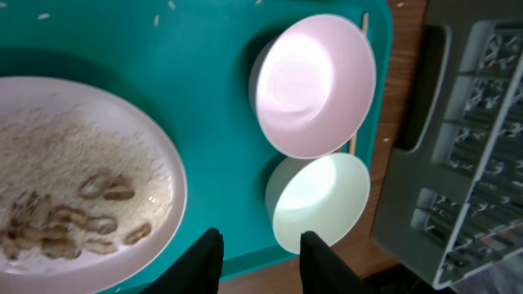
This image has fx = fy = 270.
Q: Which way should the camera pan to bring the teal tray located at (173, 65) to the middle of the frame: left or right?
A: left
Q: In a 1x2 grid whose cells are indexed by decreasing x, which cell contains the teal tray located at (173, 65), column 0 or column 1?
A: column 1
